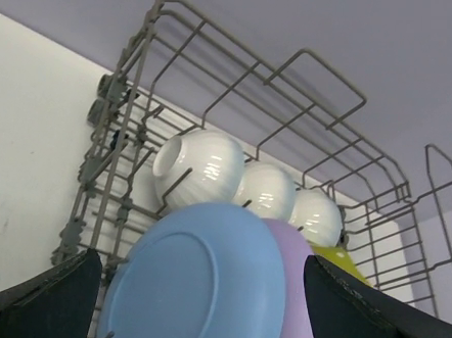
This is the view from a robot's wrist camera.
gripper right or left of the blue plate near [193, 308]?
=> right
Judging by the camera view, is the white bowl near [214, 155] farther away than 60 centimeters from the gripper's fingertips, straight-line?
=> nope
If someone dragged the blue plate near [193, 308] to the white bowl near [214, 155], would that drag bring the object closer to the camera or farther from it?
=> farther
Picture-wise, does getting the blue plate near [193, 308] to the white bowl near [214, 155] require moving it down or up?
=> up
